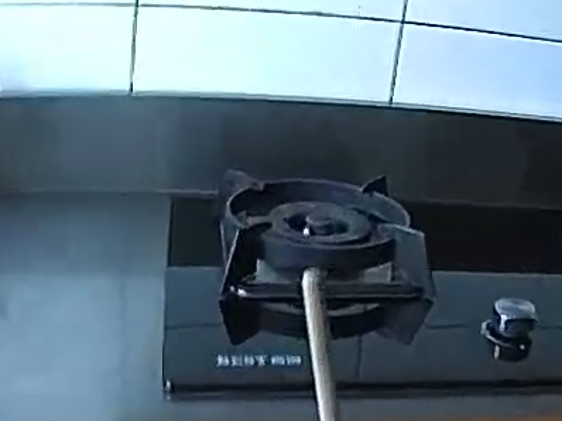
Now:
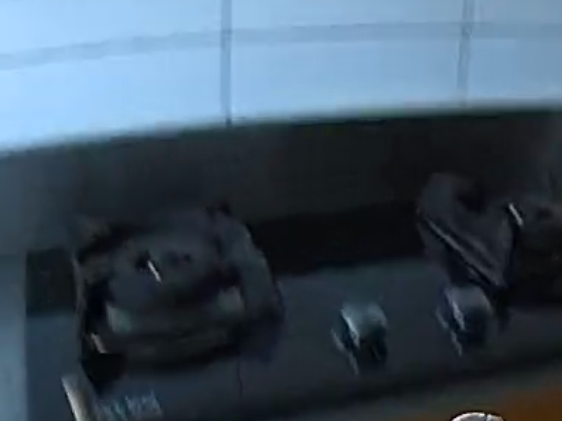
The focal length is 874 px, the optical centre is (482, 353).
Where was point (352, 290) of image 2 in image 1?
[495, 285]
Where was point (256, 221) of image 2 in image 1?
[408, 203]
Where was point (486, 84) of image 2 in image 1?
out of view
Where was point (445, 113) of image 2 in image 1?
out of view
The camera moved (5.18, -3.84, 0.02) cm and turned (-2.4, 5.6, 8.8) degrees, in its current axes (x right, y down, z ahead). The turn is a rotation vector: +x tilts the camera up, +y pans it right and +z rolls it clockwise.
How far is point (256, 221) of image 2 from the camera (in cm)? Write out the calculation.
Same point in image 1: (408, 203)
Lens distortion: too large to triangulate
Depth by eye: about 106.8 cm
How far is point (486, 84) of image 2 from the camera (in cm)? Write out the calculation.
Same point in image 1: out of view, so can't triangulate
Depth by eye: about 118.6 cm
